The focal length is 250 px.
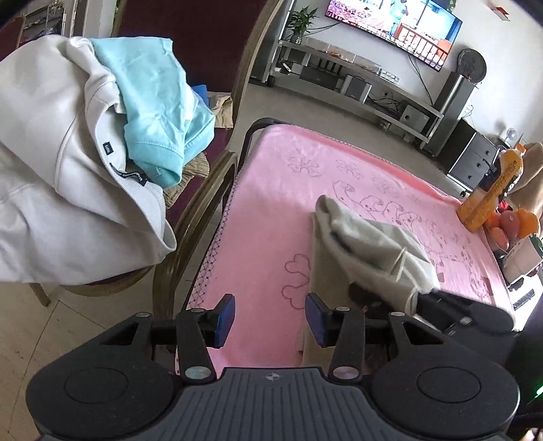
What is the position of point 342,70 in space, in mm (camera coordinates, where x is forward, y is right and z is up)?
(1785, 602, 1470)

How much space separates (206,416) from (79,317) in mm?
640

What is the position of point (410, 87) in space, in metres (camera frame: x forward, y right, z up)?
(1.761, 1.263, 1.403)

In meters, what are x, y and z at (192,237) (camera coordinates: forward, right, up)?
(0.279, -0.094, 0.002)

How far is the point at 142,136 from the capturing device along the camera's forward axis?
16.5cm

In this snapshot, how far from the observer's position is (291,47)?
1.651 meters

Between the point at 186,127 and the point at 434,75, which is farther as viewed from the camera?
the point at 434,75

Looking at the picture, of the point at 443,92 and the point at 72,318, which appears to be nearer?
the point at 72,318

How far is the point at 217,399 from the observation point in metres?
0.050

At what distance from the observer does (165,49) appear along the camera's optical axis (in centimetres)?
20.3

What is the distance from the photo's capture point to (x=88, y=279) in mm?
173

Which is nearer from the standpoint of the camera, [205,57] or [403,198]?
[205,57]

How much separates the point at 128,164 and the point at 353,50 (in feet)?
7.633

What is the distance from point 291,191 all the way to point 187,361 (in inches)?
13.73

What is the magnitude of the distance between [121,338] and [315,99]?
2.405 m

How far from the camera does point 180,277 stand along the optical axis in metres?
0.269

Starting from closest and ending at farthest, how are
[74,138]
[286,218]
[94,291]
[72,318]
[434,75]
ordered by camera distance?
[74,138]
[94,291]
[286,218]
[72,318]
[434,75]

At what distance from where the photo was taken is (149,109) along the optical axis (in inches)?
6.83

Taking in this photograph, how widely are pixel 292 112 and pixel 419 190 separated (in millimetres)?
1392

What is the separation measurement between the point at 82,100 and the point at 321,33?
2.324m

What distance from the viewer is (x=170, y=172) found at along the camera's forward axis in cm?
19.1

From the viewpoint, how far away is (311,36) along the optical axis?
1660 mm

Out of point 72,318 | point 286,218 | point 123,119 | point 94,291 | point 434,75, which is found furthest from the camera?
point 434,75
